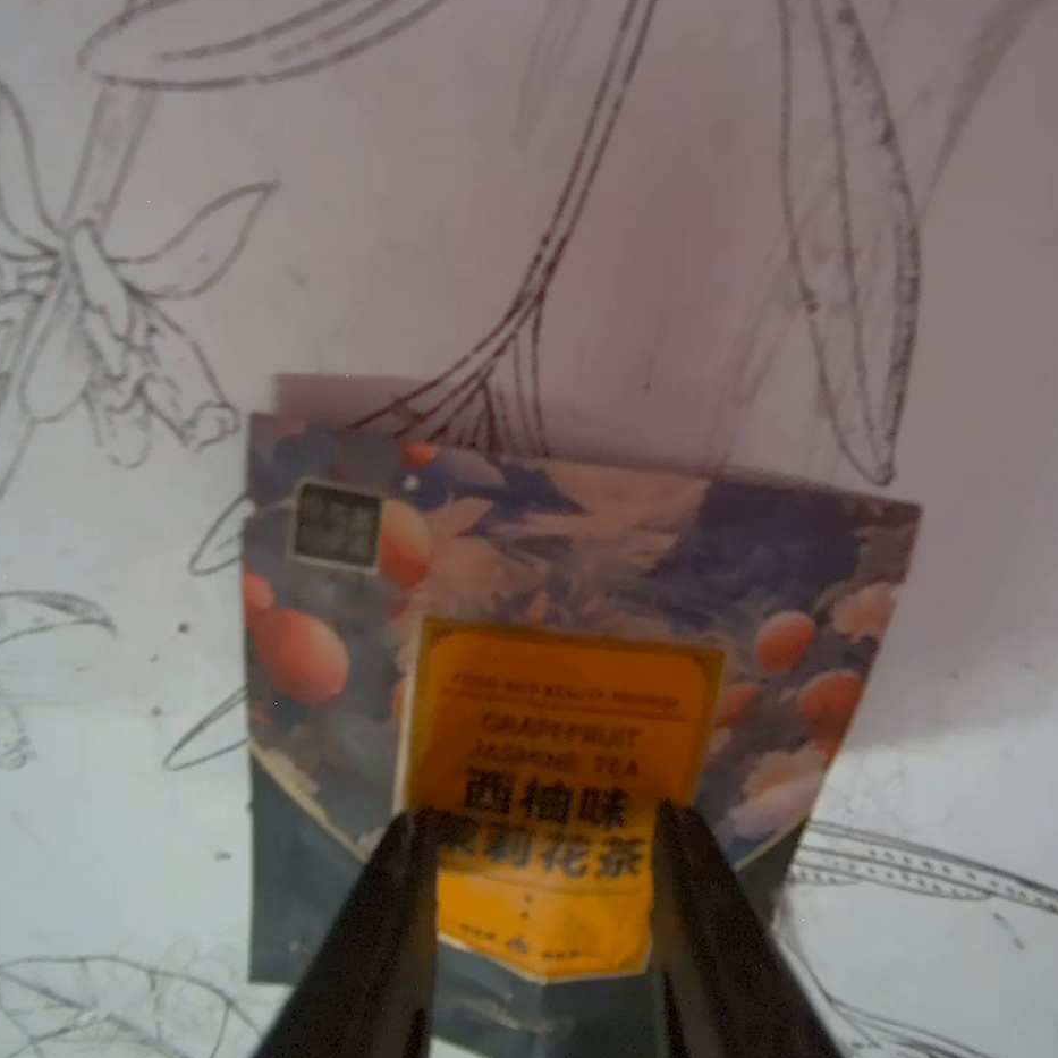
The camera's distance to the orange-label tea bag comes out to 0.089 m.
The orange-label tea bag is approximately 0.031 m in width.
